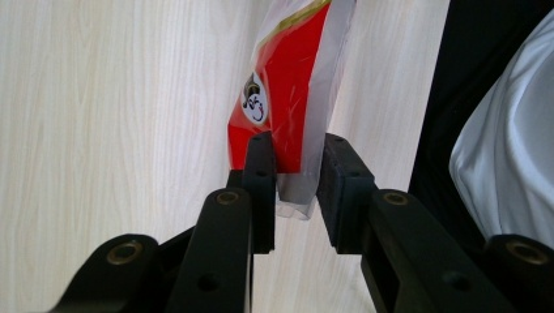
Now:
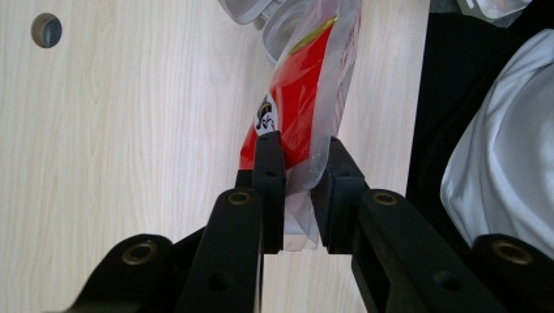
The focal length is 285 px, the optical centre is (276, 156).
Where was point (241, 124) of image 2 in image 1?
[241, 75]
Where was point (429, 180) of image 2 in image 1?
[437, 150]
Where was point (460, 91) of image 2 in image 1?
[481, 56]
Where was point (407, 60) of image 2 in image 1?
[429, 13]
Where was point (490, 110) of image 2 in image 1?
[514, 74]
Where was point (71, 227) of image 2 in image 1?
[57, 179]
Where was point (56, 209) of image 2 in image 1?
[42, 159]
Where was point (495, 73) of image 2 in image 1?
[523, 37]
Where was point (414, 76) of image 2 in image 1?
[436, 31]
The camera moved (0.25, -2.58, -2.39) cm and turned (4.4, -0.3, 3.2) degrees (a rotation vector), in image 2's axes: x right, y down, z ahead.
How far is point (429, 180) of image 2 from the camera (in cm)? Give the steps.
Same point in image 1: (437, 150)
Lens distortion: small
Without the rotation = (437, 150) rotated by (-4.4, 0.3, -3.2) degrees = (439, 163)
Parallax in y = 163 - 180 = -17 px
Pixels from centre = 163 - 156 = 7 px
Depth = (focal length × move down - pixels from centre × move ahead) / parallax = (285 × (-2.58) - 7 × (-2.39)) / (-17) = (-735.3 - (-16.73)) / (-17) = -718.57 / (-17) = 42.3 cm
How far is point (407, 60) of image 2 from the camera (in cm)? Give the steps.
Same point in image 1: (429, 13)
Lens distortion: small
Without the rotation = (429, 13) rotated by (-4.4, 0.3, -3.2) degrees = (418, 31)
Parallax in y = 31 - 60 = -29 px
Pixels from centre = 31 - 156 = -125 px
Depth = (focal length × move down - pixels from centre × move ahead) / parallax = (285 × (-2.58) - (-125) × (-2.39)) / (-29) = (-735.3 - 298.75) / (-29) = -1034.05 / (-29) = 35.7 cm
